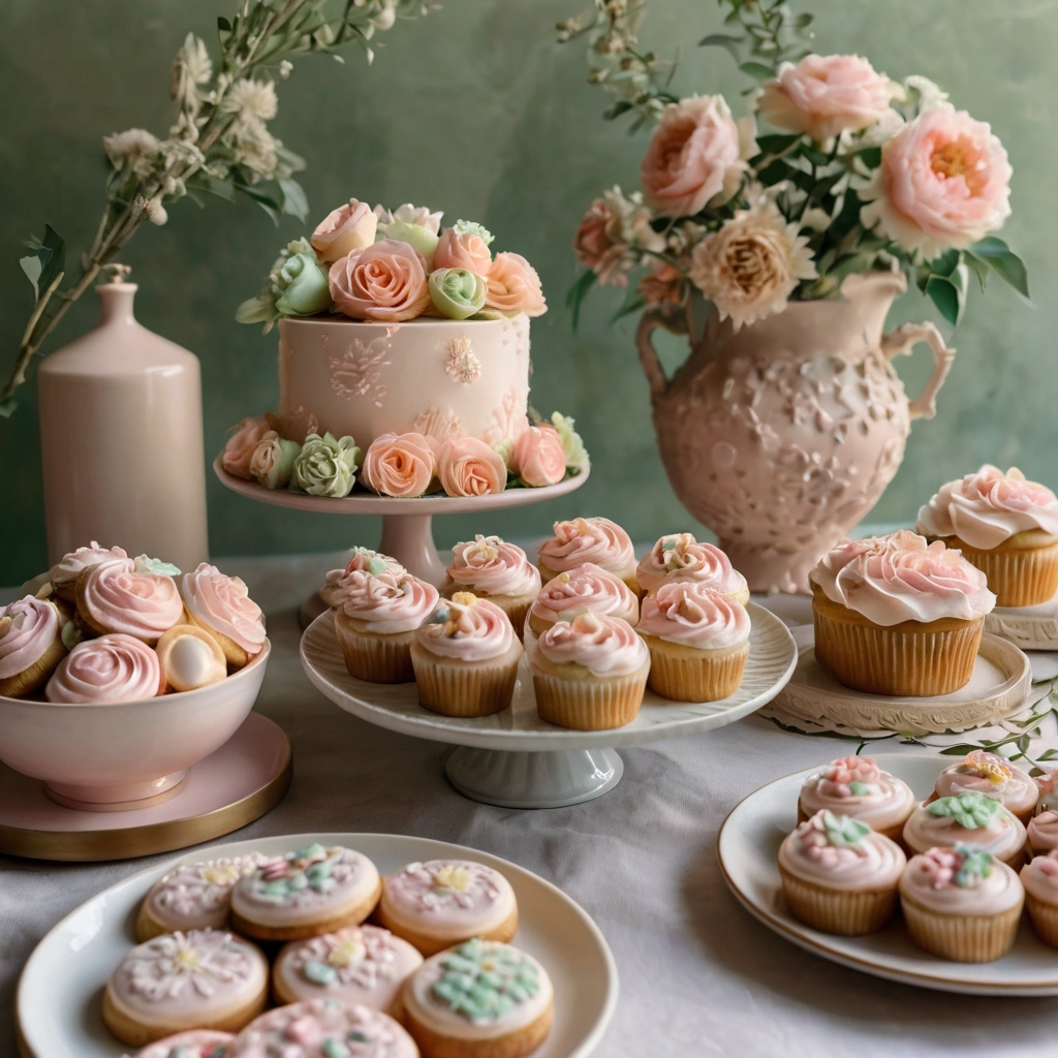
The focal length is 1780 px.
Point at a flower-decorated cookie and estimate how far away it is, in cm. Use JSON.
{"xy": [185, 987], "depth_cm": 80.4}
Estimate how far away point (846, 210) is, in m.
1.247
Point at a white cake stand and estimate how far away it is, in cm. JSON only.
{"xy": [537, 743], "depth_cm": 95.1}
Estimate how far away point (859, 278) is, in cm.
126.1
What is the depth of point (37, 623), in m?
0.945
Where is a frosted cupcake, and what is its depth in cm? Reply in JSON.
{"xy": [899, 615], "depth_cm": 107.7}
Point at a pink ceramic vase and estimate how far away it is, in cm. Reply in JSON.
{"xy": [791, 425], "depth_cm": 127.8}
